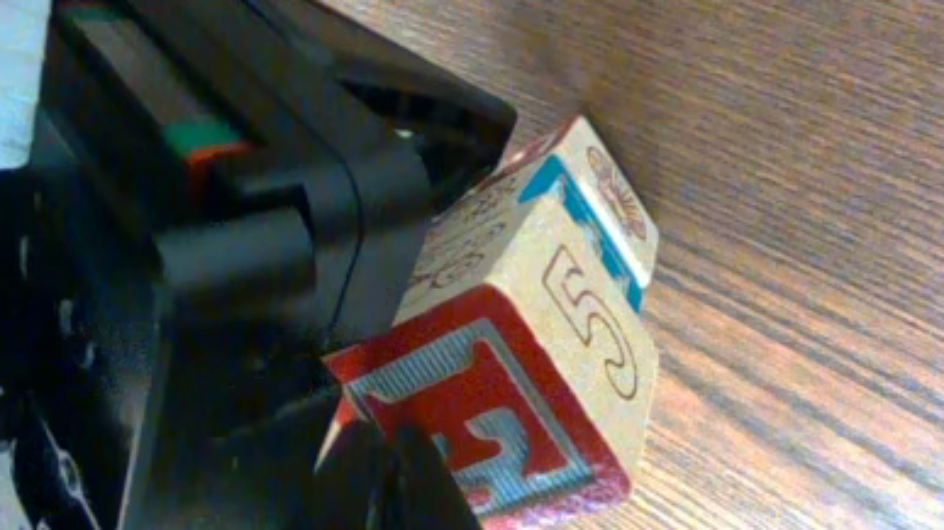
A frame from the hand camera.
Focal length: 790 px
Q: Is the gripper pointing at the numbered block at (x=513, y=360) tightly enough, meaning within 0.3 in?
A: no
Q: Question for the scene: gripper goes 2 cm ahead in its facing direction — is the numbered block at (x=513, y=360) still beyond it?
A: no
